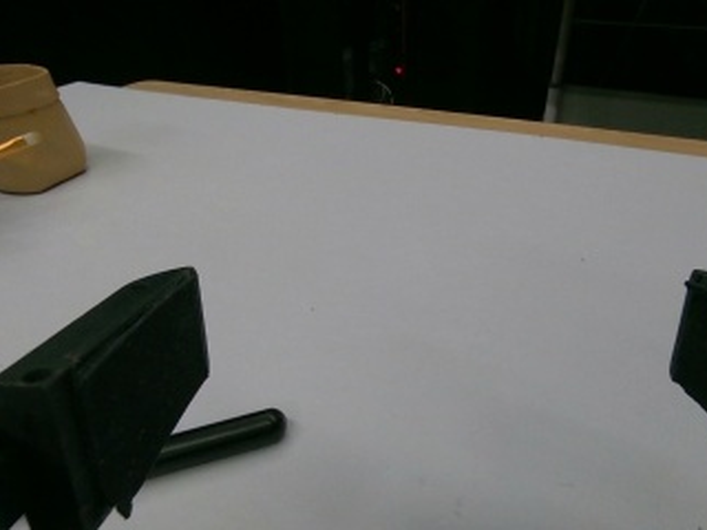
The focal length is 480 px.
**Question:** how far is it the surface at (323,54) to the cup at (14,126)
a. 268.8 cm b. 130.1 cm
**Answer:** b.

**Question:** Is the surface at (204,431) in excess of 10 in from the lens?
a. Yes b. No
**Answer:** b.

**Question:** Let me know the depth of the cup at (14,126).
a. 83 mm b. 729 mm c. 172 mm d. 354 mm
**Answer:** d.

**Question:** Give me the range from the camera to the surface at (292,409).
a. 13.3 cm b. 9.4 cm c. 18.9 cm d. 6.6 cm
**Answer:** c.

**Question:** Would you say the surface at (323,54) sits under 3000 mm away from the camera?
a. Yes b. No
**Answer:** a.

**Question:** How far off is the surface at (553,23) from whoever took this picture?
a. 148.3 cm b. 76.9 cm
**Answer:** a.

